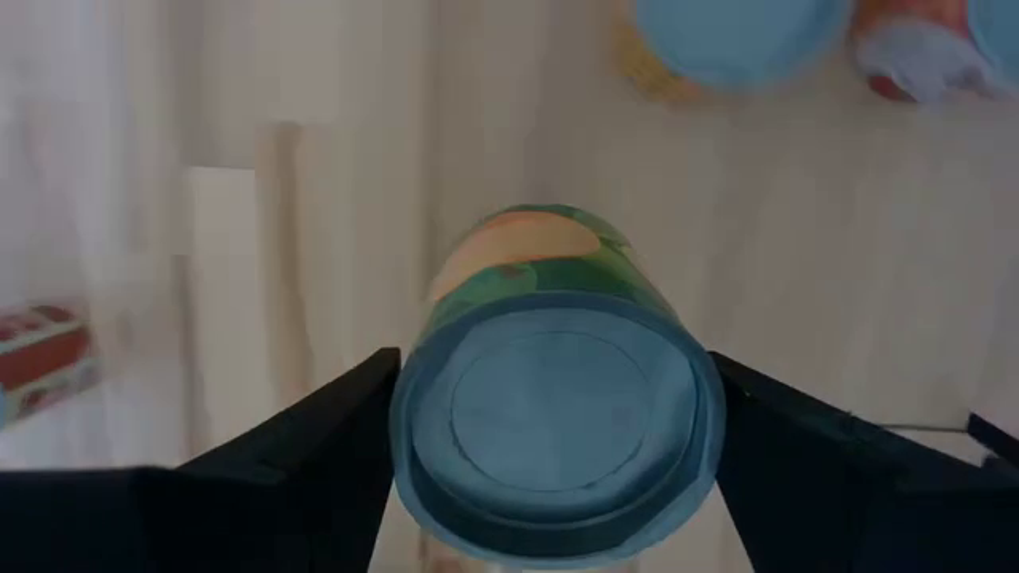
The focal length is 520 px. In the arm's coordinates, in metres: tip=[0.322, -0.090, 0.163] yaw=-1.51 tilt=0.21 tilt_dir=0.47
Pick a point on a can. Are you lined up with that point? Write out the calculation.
Can: at (550, 430)
Where the gripper would land: (561, 382)
Gap right in the picture ≈ -0.002 m
Gap up in the picture ≈ -0.003 m
Picture right, in the arm's axes = (cos(yaw), sin(yaw)) = (cos(-1.51), sin(-1.51)) = (0.061, -0.998)
Picture up, in the arm's axes = (-sin(yaw), cos(yaw)) = (0.998, 0.061)
Move = gap right × picture right + gap up × picture up = -0.002 × (0.061, -0.998) + (-0.003) × (0.998, 0.061) = (-0.003, 0.002) m
Target = tip + move = (0.322, -0.090) + (-0.003, 0.002) = (0.319, -0.088) m
Distance to move = √((-0.003)² + 0.002²) = 0.004 m
Lined up (within 0.02 m)? 0.004 < 0.02, so yes
